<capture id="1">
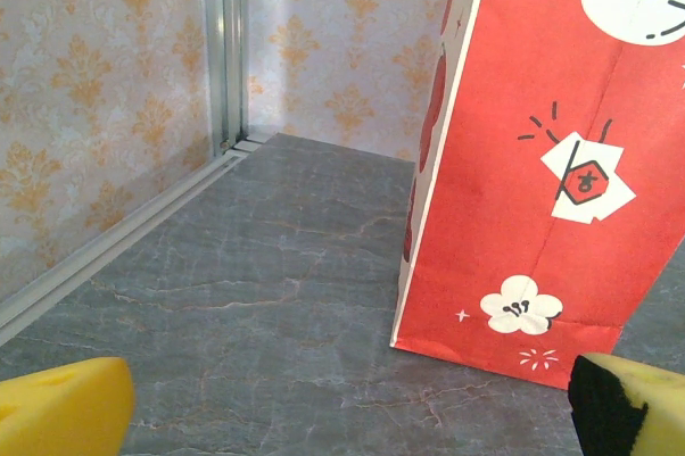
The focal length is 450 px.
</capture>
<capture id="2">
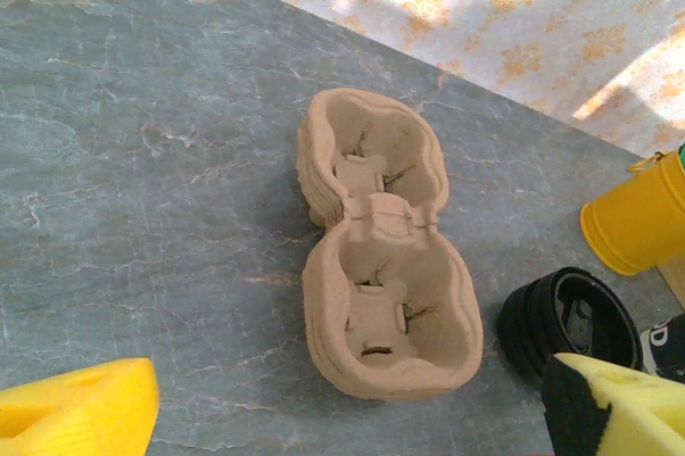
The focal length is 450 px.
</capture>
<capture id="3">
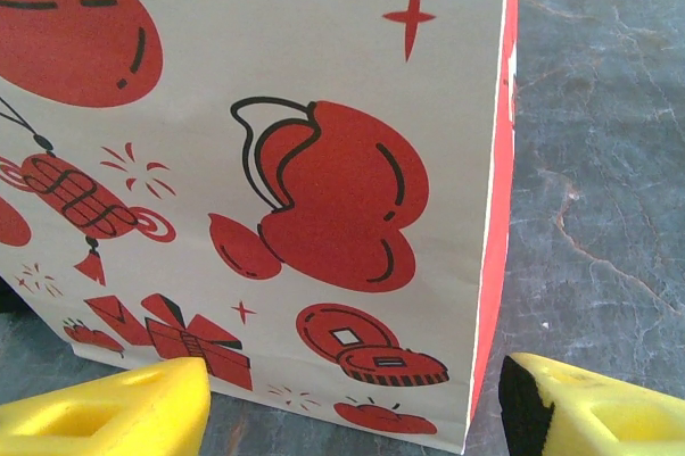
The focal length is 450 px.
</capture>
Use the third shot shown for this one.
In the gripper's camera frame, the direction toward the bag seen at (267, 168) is up.
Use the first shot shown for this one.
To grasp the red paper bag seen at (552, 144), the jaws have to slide right.
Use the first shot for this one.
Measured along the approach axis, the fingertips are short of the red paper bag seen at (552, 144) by 104 millimeters.
